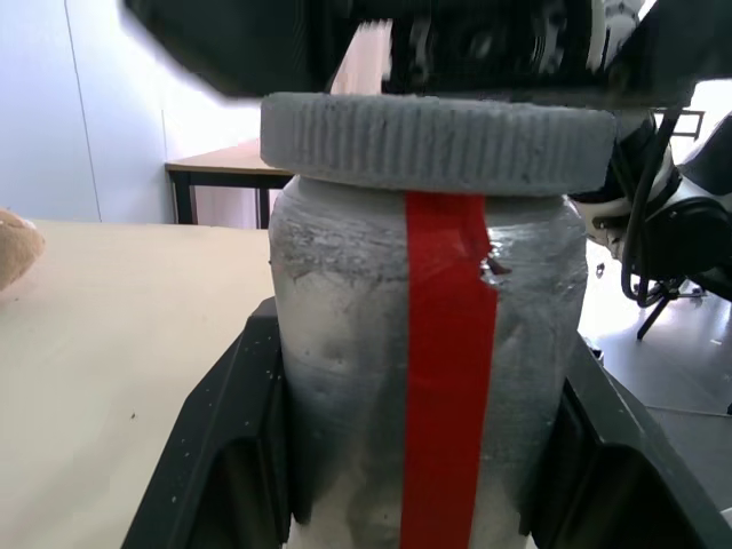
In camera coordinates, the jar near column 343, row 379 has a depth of six centimetres.
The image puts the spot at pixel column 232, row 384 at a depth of six centimetres.
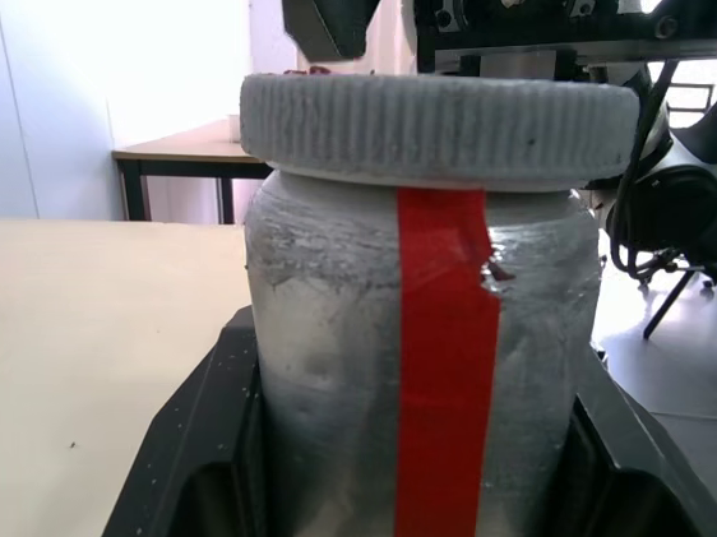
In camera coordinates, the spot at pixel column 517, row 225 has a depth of six centimetres.
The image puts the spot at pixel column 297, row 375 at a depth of six centimetres.
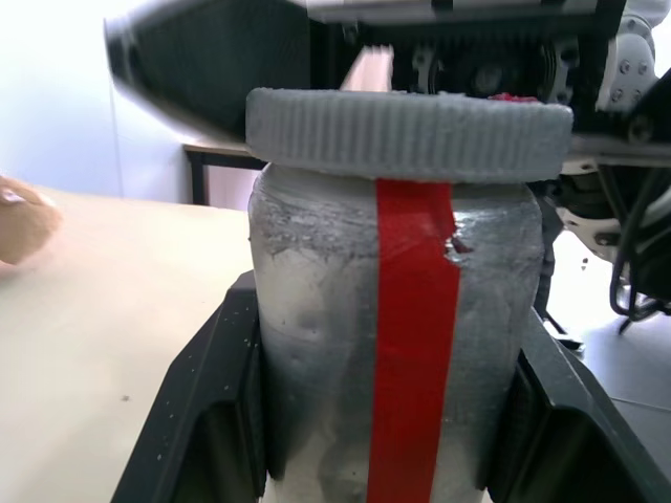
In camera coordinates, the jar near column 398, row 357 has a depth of six centimetres.
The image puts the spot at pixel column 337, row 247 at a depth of six centimetres.
